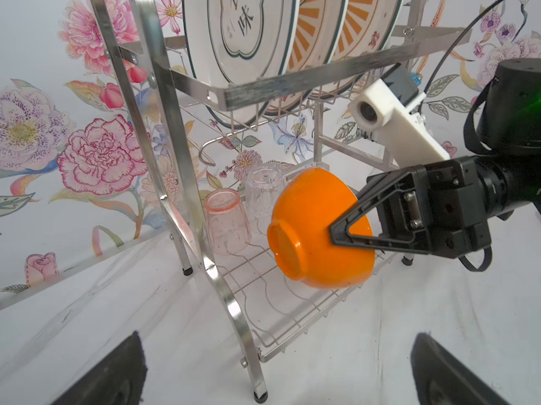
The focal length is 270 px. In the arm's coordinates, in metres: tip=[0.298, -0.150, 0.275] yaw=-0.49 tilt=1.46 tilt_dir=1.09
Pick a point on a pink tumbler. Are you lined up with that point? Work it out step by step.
Pink tumbler: at (228, 222)
Spot straight below the gripper: below the image
Error right in the image: about -0.080 m
Error up in the image: about 0.279 m
Image right, in the arm's axes = (cos(yaw), sin(yaw)) = (cos(-0.49), sin(-0.49)) = (0.882, -0.471)
Image up, in the arm's axes = (-sin(yaw), cos(yaw)) = (0.471, 0.882)
Move = error right * image right + error up * image up = -0.080 * (0.882, -0.471) + 0.279 * (0.471, 0.882) = (0.061, 0.284) m
Goal = tip + move = (0.298, -0.150) + (0.061, 0.284) = (0.359, 0.134) m
Length of the move = sqrt(0.061^2 + 0.284^2) = 0.290 m
Lined up (within 0.02 m)? 0.290 >= 0.02, so no
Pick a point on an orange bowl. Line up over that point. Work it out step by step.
Orange bowl: at (309, 229)
Spot straight below the gripper: below the image
Error right in the image: about 0.025 m
Error up in the image: about 0.125 m
Image right, in the arm's axes = (cos(yaw), sin(yaw)) = (cos(-0.49), sin(-0.49)) = (0.882, -0.471)
Image up, in the arm's axes = (-sin(yaw), cos(yaw)) = (0.471, 0.882)
Move = error right * image right + error up * image up = 0.025 * (0.882, -0.471) + 0.125 * (0.471, 0.882) = (0.081, 0.098) m
Goal = tip + move = (0.298, -0.150) + (0.081, 0.098) = (0.379, -0.052) m
Length of the move = sqrt(0.081^2 + 0.098^2) = 0.127 m
Lined up before the move (within 0.02 m)? 0.127 >= 0.02, so no
